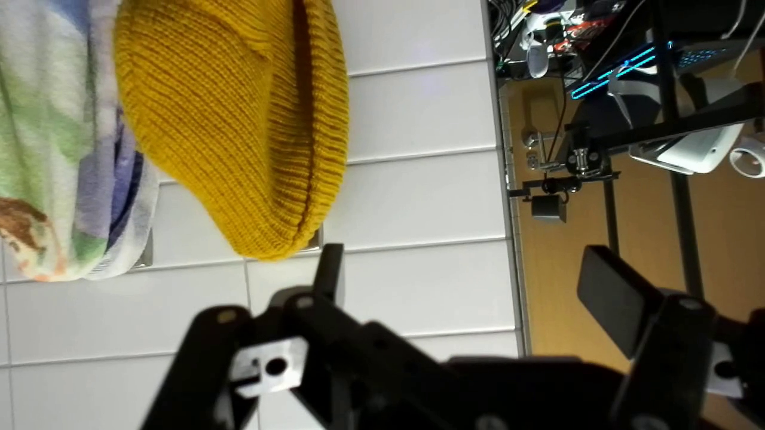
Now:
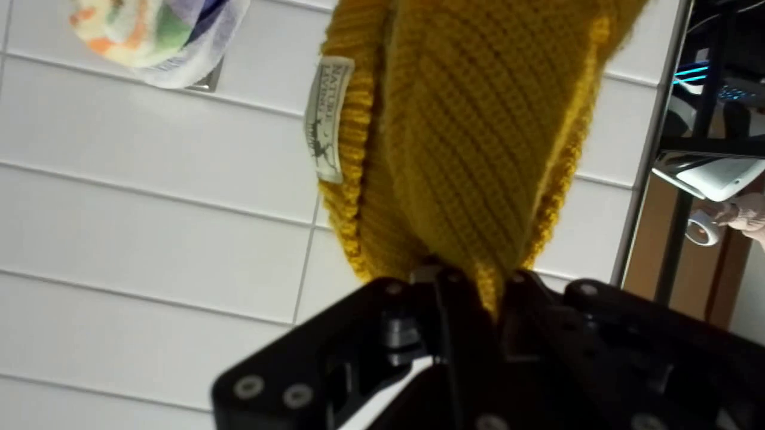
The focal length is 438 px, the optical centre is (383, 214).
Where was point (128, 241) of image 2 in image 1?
[121, 397]
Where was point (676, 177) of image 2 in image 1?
[658, 160]
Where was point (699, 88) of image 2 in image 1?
[654, 68]
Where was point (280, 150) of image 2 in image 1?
[212, 293]
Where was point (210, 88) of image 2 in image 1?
[147, 264]
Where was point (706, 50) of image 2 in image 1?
[651, 30]
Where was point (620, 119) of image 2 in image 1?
[473, 184]
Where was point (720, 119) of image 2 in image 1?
[683, 90]
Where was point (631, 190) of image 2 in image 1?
[505, 240]
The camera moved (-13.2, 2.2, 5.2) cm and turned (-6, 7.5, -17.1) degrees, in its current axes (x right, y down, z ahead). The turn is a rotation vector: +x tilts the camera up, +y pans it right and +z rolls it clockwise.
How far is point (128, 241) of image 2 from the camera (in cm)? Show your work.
Same point in image 1: (121, 397)
Lens distortion: small
Without the rotation = (121, 397) rotated by (6, -7.5, 17.1) degrees = (6, 263)
Parallax in x = 6 − 128 = -122 px
Pixels from centre = 6 − 383 = -377 px
Depth = (focal length × move right − pixels from centre × move ahead) ÷ parallax = (438 × (-13.2) − (-377) × 5.2) ÷ (-122) = (-5781.6 − (-1960.4)) ÷ (-122) = -3821.2 ÷ (-122) = 31.3 cm
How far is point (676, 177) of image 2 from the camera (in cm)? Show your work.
Same point in image 1: (658, 160)
Lens distortion: small
Without the rotation = (658, 160) rotated by (6, -7.5, 17.1) degrees = (596, 189)
Parallax in x = 596 − 676 = -80 px
Pixels from centre = 596 − 383 = 213 px
Depth = (focal length × move right − pixels from centre × move ahead) ÷ parallax = (438 × (-13.2) − 213 × 5.2) ÷ (-80) = (-5781.6 − 1107.6) ÷ (-80) = -6889.2 ÷ (-80) = 86.1 cm
